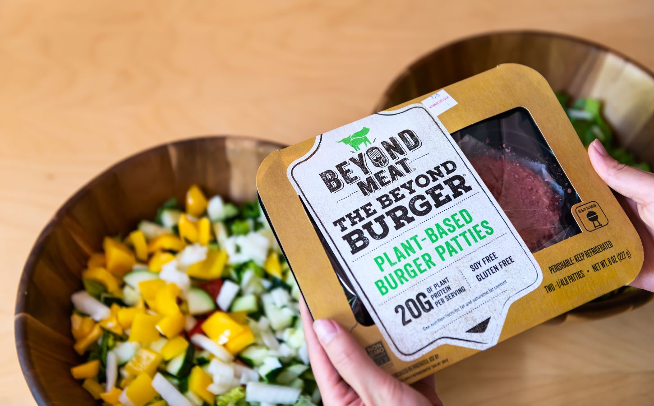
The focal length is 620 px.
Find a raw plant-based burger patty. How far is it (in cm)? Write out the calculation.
Pixel: (522, 199)
Opposite edges: (486, 156), (553, 236)
Apparent size = √((553 - 486)² + (236 - 156)²) = 104 px
True size ≈ 6.2 cm
Distance = focal length × true size / apparent size = 620 × 6.2 / 104 = 37.0 cm
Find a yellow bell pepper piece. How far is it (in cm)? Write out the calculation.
Pixel: (221, 327)
Opposite edges: (202, 324), (242, 331)
Apparent size = √((242 - 202)² + (331 - 324)²) = 41 px
True size ≈ 2.8 cm
Distance = focal length × true size / apparent size = 620 × 2.8 / 41 = 42.3 cm
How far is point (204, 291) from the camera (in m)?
0.45
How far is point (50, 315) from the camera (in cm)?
41.5
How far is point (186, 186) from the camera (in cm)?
48.5
